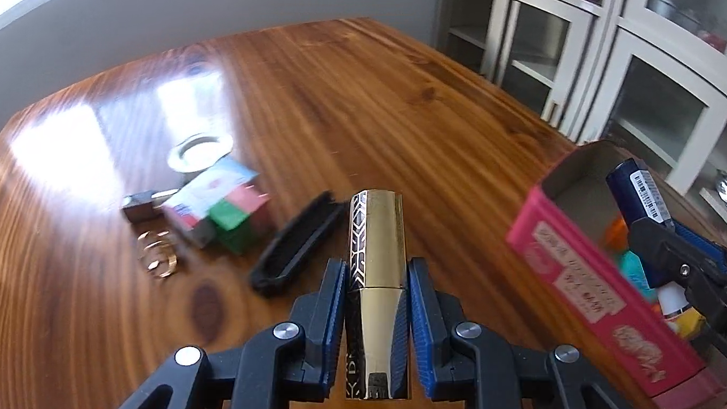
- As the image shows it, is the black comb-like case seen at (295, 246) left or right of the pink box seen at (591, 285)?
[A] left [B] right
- A
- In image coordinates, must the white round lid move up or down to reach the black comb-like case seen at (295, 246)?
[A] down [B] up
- A
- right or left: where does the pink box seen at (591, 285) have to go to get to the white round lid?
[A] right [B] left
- B
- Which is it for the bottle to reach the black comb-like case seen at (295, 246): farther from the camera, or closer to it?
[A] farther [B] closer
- A
